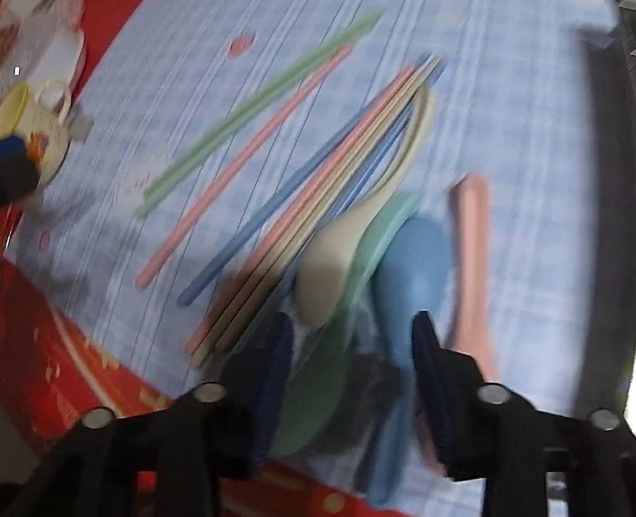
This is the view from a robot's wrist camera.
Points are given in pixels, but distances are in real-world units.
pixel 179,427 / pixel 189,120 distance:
0.26 m
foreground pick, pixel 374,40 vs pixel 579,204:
Pixel 579,204
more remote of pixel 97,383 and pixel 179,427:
Pixel 97,383
